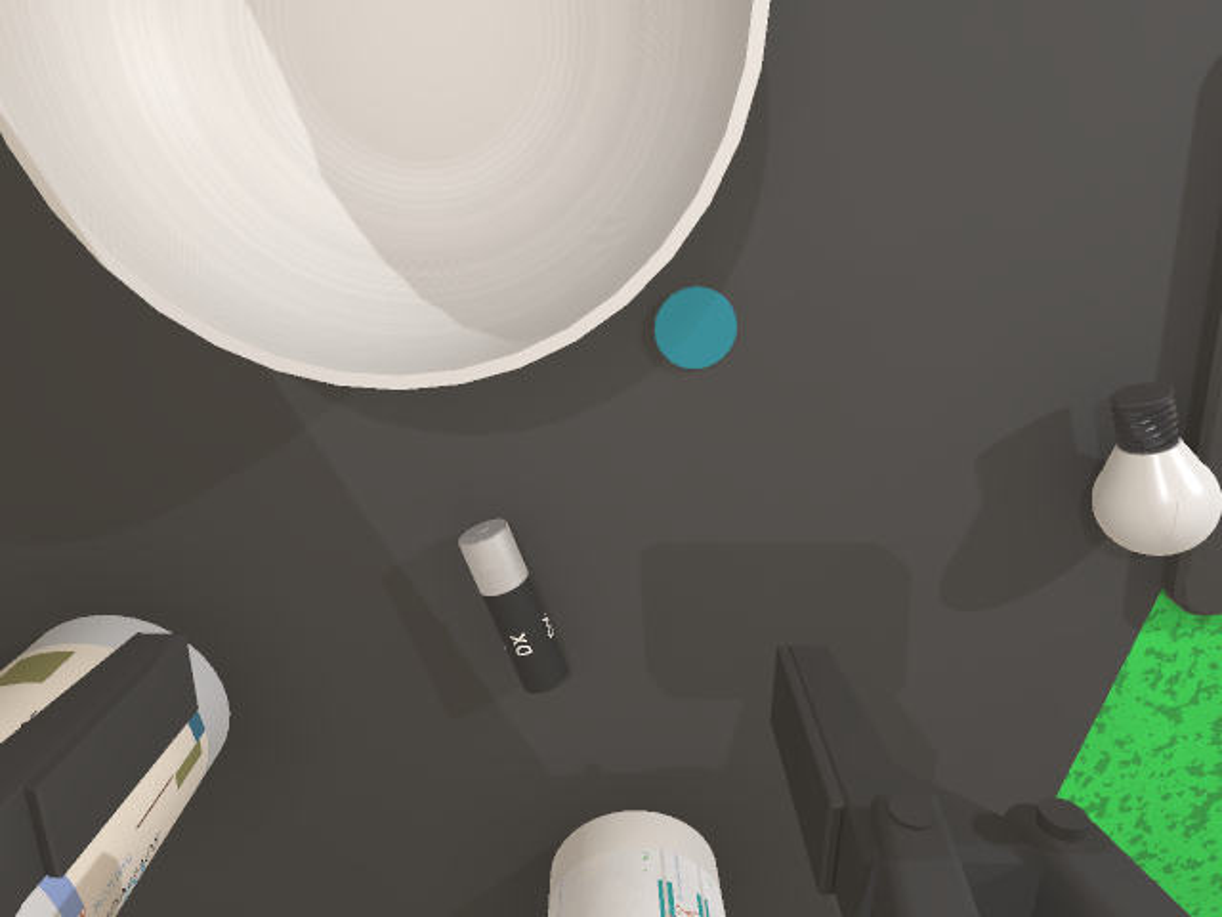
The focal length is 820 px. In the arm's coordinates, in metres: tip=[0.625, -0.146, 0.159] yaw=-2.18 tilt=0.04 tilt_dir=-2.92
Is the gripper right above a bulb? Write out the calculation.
Bulb: at (1154, 478)
Spot straight below the gripper: (534, 438)
Error right in the image ~ 0.156 m
Error up in the image ~ -0.001 m
Image right, in the arm's axes = (cos(yaw), sin(yaw)) = (cos(-2.18), sin(-2.18)) = (-0.572, -0.820)
Image up, in the arm's axes = (-sin(yaw), cos(yaw)) = (0.820, -0.572)
Move = error right * image right + error up * image up = 0.156 * (-0.572, -0.820) + (-0.001) * (0.820, -0.572) = (-0.090, -0.127) m
New position = tip + move = (0.625, -0.146) + (-0.090, -0.127) = (0.535, -0.273) m
Length of the move = sqrt((-0.090)**2 + (-0.127)**2) = 0.156 m
Lined up (within 0.02 m)? 0.156 >= 0.02, so no
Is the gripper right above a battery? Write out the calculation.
Battery: at (514, 604)
Spot straight below the gripper: (534, 438)
Error right in the image ~ -0.005 m
Error up in the image ~ -0.044 m
Image right, in the arm's axes = (cos(yaw), sin(yaw)) = (cos(-2.18), sin(-2.18)) = (-0.572, -0.820)
Image up, in the arm's axes = (-sin(yaw), cos(yaw)) = (0.820, -0.572)
Move = error right * image right + error up * image up = -0.005 * (-0.572, -0.820) + (-0.044) * (0.820, -0.572) = (-0.033, 0.029) m
New position = tip + move = (0.625, -0.146) + (-0.033, 0.029) = (0.592, -0.117) m
Length of the move = sqrt((-0.033)**2 + 0.029**2) = 0.044 m
Lined up (within 0.02 m)? 0.044 >= 0.02, so no
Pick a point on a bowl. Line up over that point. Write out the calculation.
Bowl: at (380, 165)
Spot straight below the gripper: (534, 438)
Error right in the image ~ -0.035 m
Error up in the image ~ 0.069 m
Image right, in the arm's axes = (cos(yaw), sin(yaw)) = (cos(-2.18), sin(-2.18)) = (-0.572, -0.820)
Image up, in the arm's axes = (-sin(yaw), cos(yaw)) = (0.820, -0.572)
Move = error right * image right + error up * image up = -0.035 * (-0.572, -0.820) + 0.069 * (0.820, -0.572) = (0.077, -0.011) m
New position = tip + move = (0.625, -0.146) + (0.077, -0.011) = (0.702, -0.157) m
Length of the move = sqrt(0.077**2 + (-0.011)**2) = 0.078 m
Lined up before the move (within 0.02 m)? 0.078 >= 0.02, so no
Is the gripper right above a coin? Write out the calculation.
Coin: at (695, 327)
Spot straight below the gripper: (534, 438)
Error right in the image ~ 0.042 m
Error up in the image ~ 0.031 m
Image right, in the arm's axes = (cos(yaw), sin(yaw)) = (cos(-2.18), sin(-2.18)) = (-0.572, -0.820)
Image up, in the arm's axes = (-sin(yaw), cos(yaw)) = (0.820, -0.572)
Move = error right * image right + error up * image up = 0.042 * (-0.572, -0.820) + 0.031 * (0.820, -0.572) = (0.001, -0.052) m
New position = tip + move = (0.625, -0.146) + (0.001, -0.052) = (0.626, -0.198) m
Length of the move = sqrt(0.001**2 + (-0.052)**2) = 0.052 m
Lined up (within 0.02 m)? 0.052 >= 0.02, so no
